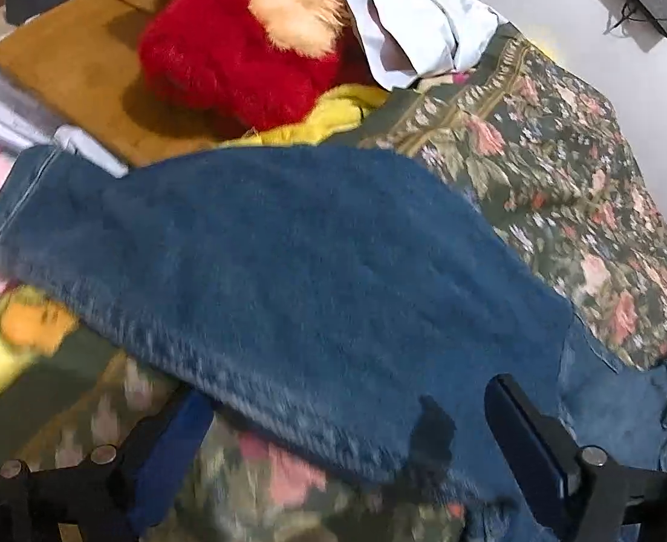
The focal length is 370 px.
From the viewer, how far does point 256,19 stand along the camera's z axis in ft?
0.80

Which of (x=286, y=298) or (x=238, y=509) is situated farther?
(x=286, y=298)

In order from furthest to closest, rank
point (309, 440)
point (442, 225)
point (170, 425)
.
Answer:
point (442, 225) > point (309, 440) > point (170, 425)

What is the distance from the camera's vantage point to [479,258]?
19.7cm

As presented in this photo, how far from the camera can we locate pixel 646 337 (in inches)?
12.18

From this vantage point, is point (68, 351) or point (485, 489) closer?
point (68, 351)

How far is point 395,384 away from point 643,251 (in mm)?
640

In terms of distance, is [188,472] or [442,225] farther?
[442,225]

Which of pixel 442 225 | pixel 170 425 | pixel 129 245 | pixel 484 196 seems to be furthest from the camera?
pixel 484 196

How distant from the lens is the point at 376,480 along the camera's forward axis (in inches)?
4.46

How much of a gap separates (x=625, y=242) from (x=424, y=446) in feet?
1.83

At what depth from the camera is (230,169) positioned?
0.17 m

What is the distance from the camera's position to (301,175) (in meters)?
0.18

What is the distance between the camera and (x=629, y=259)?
375 millimetres

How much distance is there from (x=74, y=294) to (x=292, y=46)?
0.849 ft

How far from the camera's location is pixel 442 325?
0.16 m

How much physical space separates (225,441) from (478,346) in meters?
0.12

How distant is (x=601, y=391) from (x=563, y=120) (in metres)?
0.41

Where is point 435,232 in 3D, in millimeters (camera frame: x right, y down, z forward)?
(53, -20, 188)

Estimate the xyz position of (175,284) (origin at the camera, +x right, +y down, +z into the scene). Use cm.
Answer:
(-5.6, 0.5, 12.3)

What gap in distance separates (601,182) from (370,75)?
1.410 ft

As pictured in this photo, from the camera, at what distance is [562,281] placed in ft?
1.02

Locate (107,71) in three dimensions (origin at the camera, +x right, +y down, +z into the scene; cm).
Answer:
(-21.4, -18.6, 26.4)
